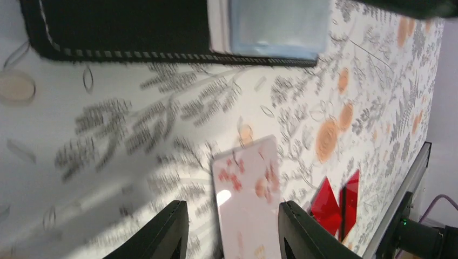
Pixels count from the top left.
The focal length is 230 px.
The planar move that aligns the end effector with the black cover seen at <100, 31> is 4.3cm left and 6.8cm up.
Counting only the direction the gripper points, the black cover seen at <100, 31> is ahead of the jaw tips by 0.8cm.
